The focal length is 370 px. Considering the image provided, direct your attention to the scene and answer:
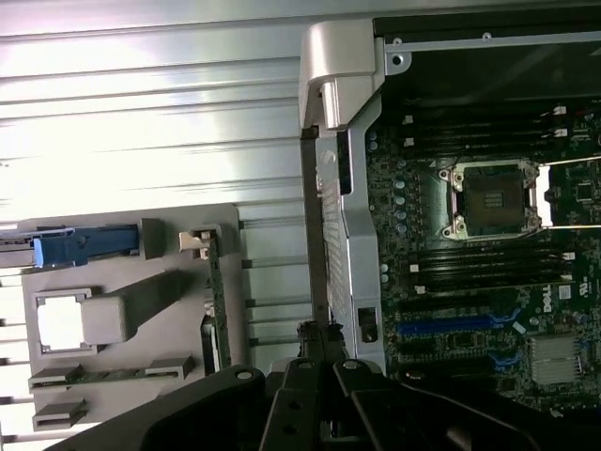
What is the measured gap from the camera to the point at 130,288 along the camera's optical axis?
255mm

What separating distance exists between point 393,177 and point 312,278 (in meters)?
0.12

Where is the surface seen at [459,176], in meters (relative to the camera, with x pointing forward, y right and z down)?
(0.350, 0.152, -0.051)

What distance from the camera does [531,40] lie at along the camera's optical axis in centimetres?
20.5

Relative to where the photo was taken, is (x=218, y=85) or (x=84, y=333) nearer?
(x=84, y=333)

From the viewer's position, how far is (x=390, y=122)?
13.68 inches

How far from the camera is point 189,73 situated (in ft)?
1.20

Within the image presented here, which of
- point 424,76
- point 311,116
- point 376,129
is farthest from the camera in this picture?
point 376,129

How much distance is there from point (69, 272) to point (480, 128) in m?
0.42

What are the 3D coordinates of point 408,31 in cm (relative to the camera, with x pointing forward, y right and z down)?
(20.1, 6.0, -10.9)

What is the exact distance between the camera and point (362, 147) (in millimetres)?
219

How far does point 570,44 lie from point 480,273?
208mm

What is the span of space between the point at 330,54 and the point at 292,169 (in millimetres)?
173

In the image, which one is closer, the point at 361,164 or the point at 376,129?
the point at 361,164

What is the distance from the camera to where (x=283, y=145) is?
368mm

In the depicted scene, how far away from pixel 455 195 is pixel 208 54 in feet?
0.92

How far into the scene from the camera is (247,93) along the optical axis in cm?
36.6

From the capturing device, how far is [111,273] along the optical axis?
1.200ft

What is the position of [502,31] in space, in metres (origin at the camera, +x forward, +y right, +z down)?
(0.203, 0.113, -0.110)

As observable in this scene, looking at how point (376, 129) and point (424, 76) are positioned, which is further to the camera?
point (376, 129)

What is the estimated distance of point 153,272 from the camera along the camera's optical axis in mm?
367

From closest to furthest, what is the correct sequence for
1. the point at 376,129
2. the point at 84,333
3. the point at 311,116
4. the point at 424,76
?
the point at 84,333
the point at 424,76
the point at 311,116
the point at 376,129

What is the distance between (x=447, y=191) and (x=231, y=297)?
0.770 ft
